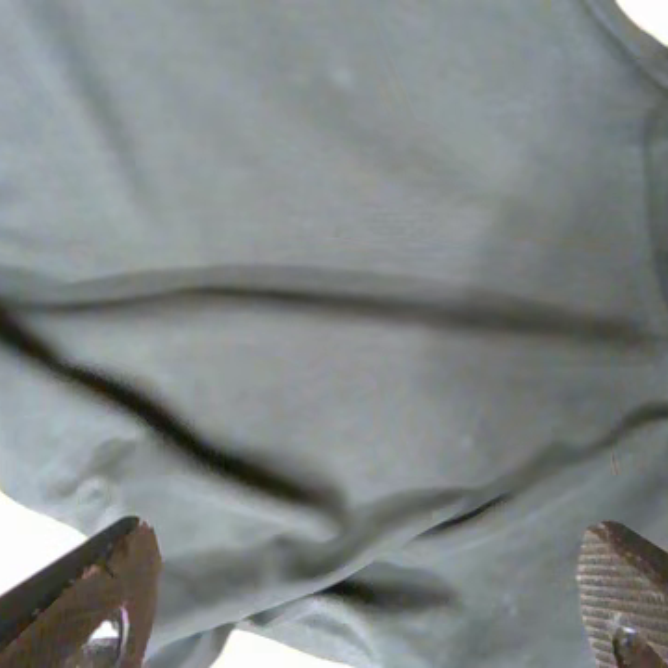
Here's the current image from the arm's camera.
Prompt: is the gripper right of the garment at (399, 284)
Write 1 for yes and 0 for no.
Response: 0

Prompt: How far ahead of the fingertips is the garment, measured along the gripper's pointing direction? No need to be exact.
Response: ~14 cm

